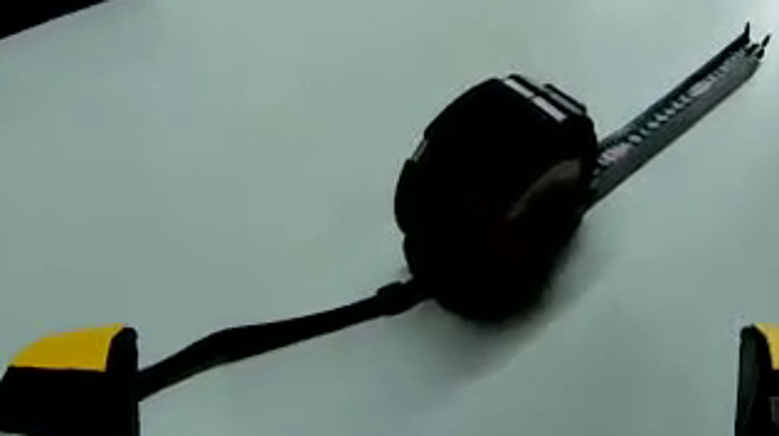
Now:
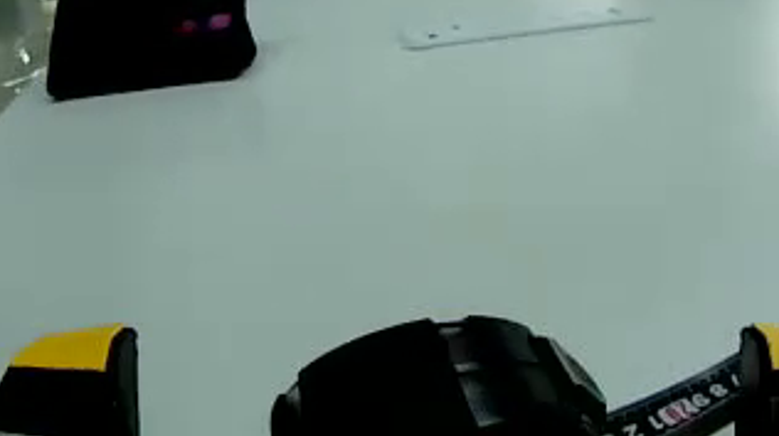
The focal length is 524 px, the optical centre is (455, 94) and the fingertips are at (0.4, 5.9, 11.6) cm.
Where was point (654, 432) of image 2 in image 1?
[604, 167]
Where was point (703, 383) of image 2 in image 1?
[624, 135]
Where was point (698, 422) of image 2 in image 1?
[630, 159]
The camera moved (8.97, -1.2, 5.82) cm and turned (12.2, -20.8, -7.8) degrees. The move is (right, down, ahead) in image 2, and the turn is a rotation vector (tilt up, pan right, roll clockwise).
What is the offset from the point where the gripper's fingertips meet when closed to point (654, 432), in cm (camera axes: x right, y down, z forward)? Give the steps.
Same point in image 1: (604, 167)
Lens distortion: too large to triangulate
Depth by eye ≈ 14.6 cm
Right of the camera ≈ 7.0 cm
Down from the camera ≈ 11.9 cm
Offset = (right, down, depth) − fingertips = (7.0, 11.9, 14.6) − (0.4, 5.9, 11.6) = (6.6, 6.0, 3.0) cm
Between the fingers? no
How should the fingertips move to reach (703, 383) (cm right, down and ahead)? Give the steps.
Same point in image 1: (624, 135)
Lens distortion: too large to triangulate
Depth by eye ≈ 16.3 cm
Right of the camera ≈ 9.6 cm
Down from the camera ≈ 11.1 cm
Offset = (right, down, depth) − fingertips = (9.6, 11.1, 16.3) − (0.4, 5.9, 11.6) = (9.2, 5.2, 4.7) cm
Between the fingers? no
